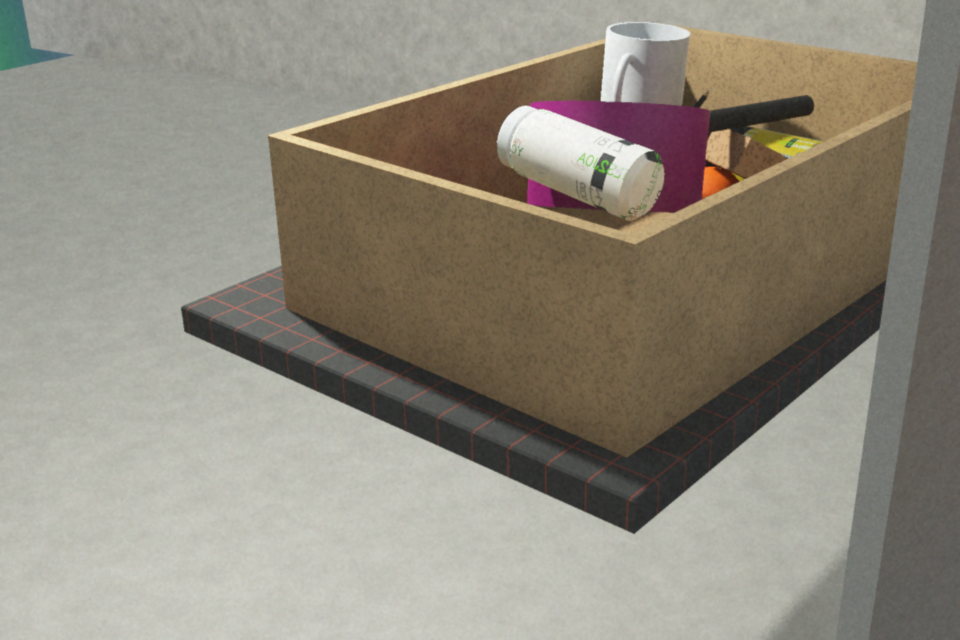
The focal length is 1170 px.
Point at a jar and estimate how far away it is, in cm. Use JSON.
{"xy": [581, 162], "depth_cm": 96.7}
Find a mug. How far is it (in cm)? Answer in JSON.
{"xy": [645, 63], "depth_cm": 123.3}
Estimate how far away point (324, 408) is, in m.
2.542
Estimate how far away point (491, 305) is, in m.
0.909
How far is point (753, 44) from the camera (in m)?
1.336
